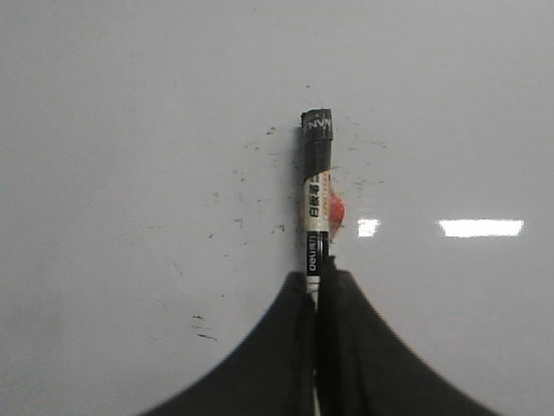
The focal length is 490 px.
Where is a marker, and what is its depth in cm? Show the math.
Pixel: (317, 120)
Endpoints: (303, 205), (330, 205)
Size in the image = 330 − 303 = 27 px
Real size ≈ 1.4 cm
Depth = focal length × real size / size in the image = 490 × 1.4 / 27 = 25.4 cm
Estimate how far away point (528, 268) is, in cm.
34.0
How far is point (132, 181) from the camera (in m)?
0.344
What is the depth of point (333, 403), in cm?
8.9
